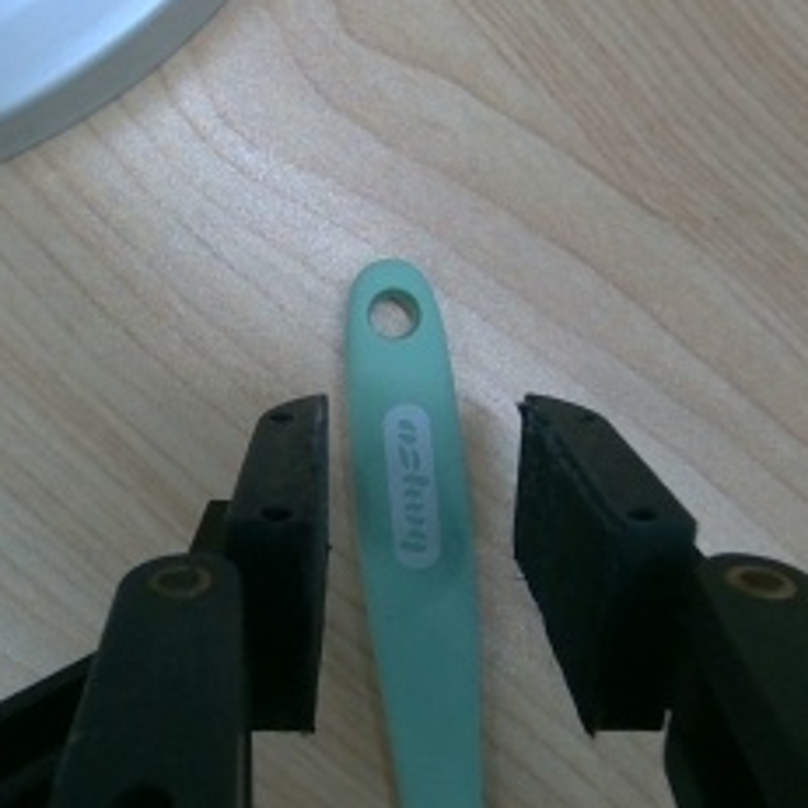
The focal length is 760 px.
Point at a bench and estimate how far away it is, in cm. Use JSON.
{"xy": [757, 201], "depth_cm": 12.7}
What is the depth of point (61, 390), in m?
0.120
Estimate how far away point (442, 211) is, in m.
0.124
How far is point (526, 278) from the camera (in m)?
0.124
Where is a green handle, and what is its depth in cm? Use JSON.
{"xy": [417, 515], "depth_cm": 11.9}
